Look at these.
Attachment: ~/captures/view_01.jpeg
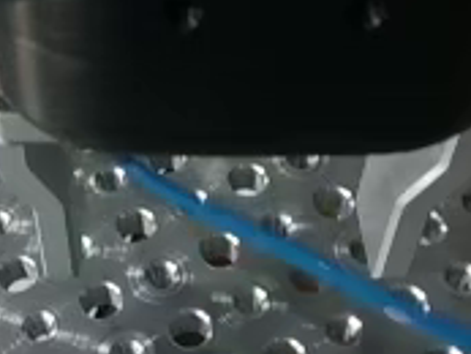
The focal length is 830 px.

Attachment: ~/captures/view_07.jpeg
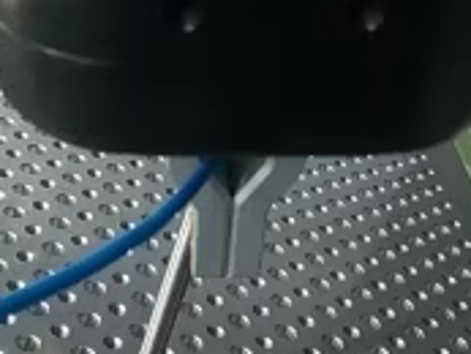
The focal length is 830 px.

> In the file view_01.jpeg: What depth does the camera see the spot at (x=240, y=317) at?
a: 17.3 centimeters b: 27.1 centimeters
a
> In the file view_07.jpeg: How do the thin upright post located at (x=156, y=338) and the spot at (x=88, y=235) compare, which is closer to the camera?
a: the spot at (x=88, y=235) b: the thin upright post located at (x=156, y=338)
b
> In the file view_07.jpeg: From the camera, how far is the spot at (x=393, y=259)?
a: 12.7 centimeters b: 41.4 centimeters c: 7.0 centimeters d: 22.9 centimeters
b
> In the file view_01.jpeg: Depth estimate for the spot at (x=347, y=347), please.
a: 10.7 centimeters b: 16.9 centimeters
b
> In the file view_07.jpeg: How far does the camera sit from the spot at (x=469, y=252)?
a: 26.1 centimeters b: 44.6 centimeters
b
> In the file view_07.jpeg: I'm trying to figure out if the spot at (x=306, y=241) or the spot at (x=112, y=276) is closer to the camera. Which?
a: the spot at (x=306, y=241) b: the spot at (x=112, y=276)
b
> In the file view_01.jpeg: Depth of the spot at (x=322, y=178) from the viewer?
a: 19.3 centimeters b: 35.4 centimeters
a
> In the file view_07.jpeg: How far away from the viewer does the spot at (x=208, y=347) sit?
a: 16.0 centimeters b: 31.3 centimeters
b
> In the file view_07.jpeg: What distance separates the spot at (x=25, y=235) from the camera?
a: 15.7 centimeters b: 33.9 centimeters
b
